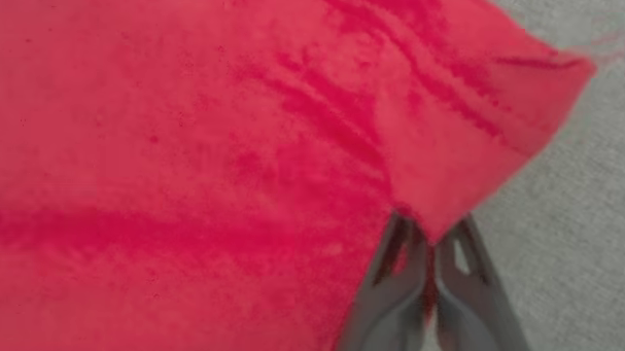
> Judge whether the surface at (229, 160) lies more than 12 inches away from the camera. (yes/no)
no
> Looking at this photo, what's the depth of the surface at (316, 166)? A rough figure will do. Spell it out.
seven inches
> How far is the surface at (88, 28) from me, looking through this camera? A rough figure will do. Spell it out.
seven inches
> How far are the surface at (229, 160) and the surface at (272, 236) from each other? A rough figure will do. Spell it out.
one inch
> How far does the surface at (584, 51) lie from the point of view of this shot? A rough figure will do. Spell it out.
seven inches
> Distance of the surface at (272, 236) from the lens? A rough figure will do. Spell it out.
seven inches
> What is the distance between the camera and the surface at (65, 317)? A rough figure will do. Spell it out.
seven inches
